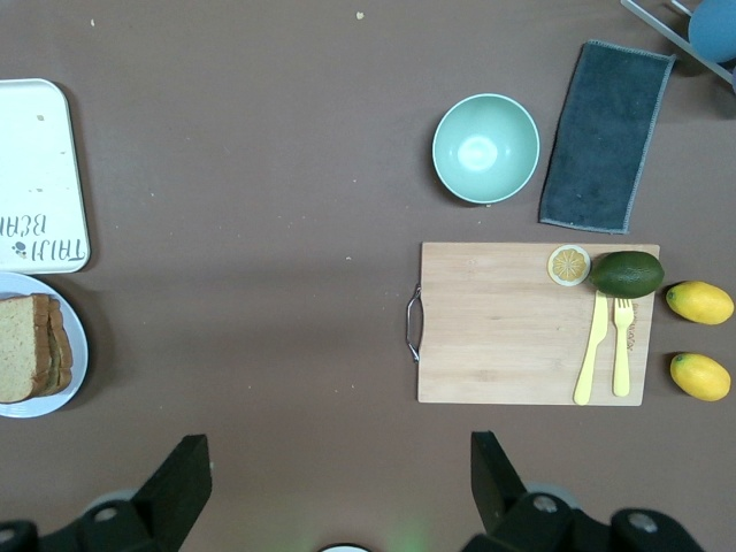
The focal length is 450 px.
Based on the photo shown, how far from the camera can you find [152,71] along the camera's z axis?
603mm

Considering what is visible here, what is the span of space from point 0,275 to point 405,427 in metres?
0.629

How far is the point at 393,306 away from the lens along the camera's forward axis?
64.8 centimetres

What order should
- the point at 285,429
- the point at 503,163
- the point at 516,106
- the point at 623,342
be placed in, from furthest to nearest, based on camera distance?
the point at 285,429 → the point at 623,342 → the point at 503,163 → the point at 516,106

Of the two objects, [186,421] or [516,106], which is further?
[186,421]

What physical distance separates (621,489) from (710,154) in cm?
50.9

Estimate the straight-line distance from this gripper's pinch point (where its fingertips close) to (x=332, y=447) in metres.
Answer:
0.566

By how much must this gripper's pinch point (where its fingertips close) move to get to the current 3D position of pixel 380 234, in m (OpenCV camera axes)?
(0.024, -0.122, 0.467)

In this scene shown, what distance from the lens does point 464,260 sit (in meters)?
0.623

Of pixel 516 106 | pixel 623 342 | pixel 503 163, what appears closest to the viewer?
pixel 516 106

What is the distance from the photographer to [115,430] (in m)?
0.697

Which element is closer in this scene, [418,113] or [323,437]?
[418,113]

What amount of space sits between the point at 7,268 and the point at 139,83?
34.0cm

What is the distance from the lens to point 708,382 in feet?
1.978

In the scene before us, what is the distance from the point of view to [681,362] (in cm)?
62.0

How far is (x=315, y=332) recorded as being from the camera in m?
0.659

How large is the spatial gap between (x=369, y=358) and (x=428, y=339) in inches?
3.61

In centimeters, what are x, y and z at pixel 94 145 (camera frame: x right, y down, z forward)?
(-38.9, -18.7, 62.3)

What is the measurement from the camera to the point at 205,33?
592 mm

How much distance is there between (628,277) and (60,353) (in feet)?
2.550

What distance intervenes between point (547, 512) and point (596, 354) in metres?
0.612

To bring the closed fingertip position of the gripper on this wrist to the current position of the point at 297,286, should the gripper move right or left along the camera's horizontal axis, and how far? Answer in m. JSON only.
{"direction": "left", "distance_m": 0.096}

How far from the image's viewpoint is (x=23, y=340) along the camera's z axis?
59.2cm

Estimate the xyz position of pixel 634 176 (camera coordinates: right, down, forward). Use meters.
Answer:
(0.361, -0.139, 0.605)

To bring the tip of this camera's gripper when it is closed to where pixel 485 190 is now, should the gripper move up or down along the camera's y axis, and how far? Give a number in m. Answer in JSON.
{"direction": "up", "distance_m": 0.176}

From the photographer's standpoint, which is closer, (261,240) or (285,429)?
(261,240)

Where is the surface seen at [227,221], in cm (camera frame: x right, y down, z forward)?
(-20.5, -8.1, 63.5)
